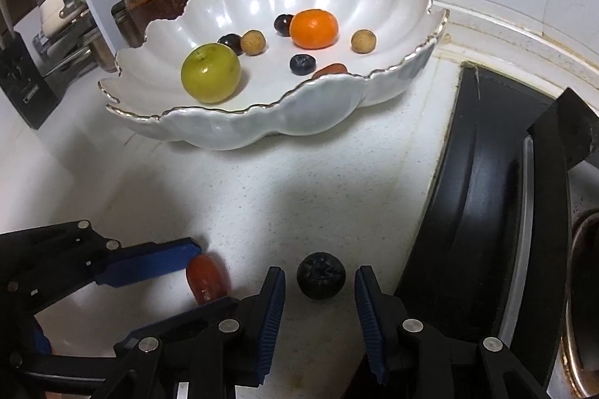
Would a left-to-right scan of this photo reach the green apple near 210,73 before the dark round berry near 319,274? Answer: yes
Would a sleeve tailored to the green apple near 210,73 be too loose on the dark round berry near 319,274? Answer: yes
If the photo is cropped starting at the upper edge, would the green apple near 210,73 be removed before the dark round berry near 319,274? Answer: yes
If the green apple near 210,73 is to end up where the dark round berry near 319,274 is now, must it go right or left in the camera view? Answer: right
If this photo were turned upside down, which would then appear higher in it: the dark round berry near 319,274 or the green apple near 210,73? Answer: the dark round berry
